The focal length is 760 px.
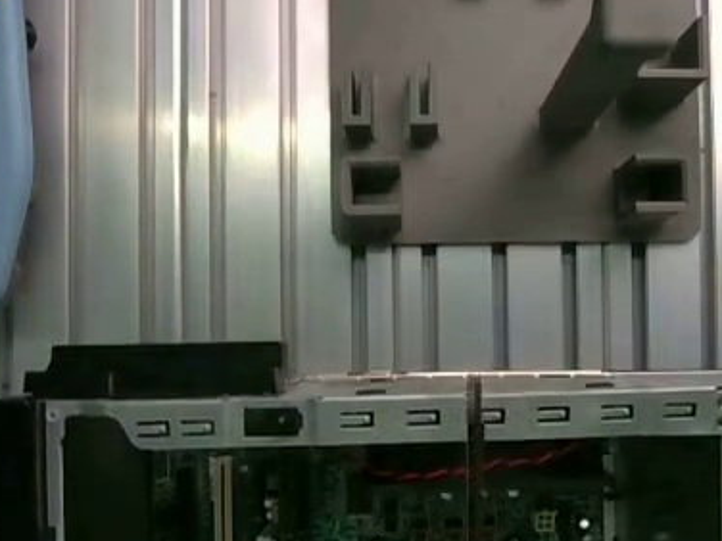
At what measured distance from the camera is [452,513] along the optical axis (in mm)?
397

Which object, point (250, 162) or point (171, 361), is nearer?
point (171, 361)

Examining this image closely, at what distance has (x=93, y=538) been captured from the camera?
0.302 m

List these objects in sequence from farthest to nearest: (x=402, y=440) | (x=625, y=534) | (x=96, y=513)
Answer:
(x=625, y=534) > (x=96, y=513) > (x=402, y=440)

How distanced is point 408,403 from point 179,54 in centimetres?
28.3

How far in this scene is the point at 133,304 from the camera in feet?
1.430

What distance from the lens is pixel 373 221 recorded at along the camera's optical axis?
399 millimetres

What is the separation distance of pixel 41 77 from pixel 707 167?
381mm

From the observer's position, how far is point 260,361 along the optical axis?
0.935 feet

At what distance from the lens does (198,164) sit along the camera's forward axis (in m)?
0.443

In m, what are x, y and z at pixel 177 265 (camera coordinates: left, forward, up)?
(0.101, 0.437, 0.002)

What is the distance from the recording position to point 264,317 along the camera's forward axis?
430 millimetres

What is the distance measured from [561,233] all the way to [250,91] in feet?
0.629

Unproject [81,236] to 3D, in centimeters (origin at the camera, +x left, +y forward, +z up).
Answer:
(15.5, 44.2, 1.8)

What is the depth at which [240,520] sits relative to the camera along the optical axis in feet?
1.290

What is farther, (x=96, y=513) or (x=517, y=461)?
(x=517, y=461)

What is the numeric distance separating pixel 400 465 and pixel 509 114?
0.666 feet

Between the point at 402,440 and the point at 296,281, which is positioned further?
the point at 296,281

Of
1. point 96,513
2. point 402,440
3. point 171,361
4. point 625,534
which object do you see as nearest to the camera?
point 402,440

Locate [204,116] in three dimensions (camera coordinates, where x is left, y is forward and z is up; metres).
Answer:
(0.087, 0.445, 0.086)

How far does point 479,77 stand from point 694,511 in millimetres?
259

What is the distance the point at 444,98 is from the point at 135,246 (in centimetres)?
19.1

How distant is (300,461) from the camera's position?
1.281 ft
